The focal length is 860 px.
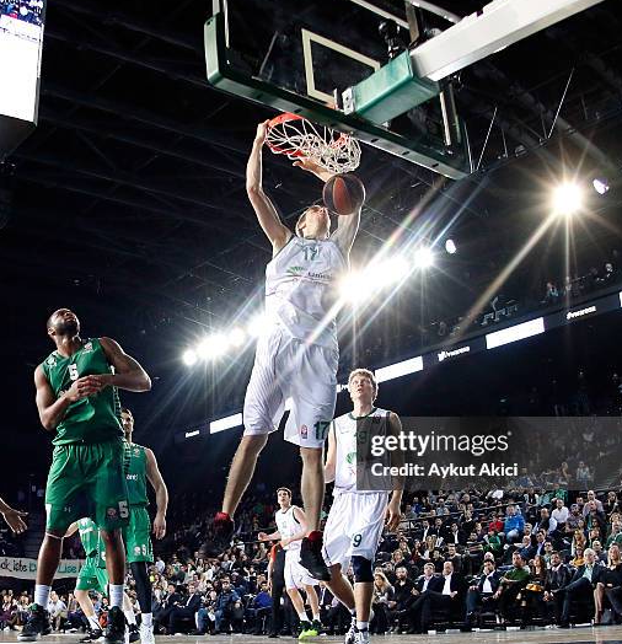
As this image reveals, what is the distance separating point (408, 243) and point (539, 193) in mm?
2489

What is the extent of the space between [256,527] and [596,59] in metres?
12.7

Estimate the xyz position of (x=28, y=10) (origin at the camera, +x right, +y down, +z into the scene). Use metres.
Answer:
(-2.85, -3.14, 8.69)

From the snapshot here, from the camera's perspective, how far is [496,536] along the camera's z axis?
14.1 m

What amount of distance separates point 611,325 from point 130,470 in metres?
14.3

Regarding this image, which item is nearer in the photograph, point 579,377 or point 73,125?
point 73,125

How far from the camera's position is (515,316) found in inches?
678

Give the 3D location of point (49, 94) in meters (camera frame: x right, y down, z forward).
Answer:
(-3.80, -3.32, 12.52)

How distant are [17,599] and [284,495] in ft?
46.8

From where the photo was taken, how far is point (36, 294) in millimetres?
20047

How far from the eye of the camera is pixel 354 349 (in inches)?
725

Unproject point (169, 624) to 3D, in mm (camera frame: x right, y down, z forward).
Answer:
(-2407, 5137, 14548)

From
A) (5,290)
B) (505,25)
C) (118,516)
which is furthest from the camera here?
(5,290)

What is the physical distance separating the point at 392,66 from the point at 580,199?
424 inches

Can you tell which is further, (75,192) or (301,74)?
(75,192)

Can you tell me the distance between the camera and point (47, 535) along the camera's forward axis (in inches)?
222

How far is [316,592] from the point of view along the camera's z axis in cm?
1194

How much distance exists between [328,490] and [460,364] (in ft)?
14.4

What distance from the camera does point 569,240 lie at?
1744 centimetres

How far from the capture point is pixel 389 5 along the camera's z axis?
5854mm

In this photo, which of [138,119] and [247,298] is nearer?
[138,119]

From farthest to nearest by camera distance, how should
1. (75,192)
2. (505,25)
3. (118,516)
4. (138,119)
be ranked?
1. (75,192)
2. (138,119)
3. (118,516)
4. (505,25)

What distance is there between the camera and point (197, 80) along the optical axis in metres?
12.3
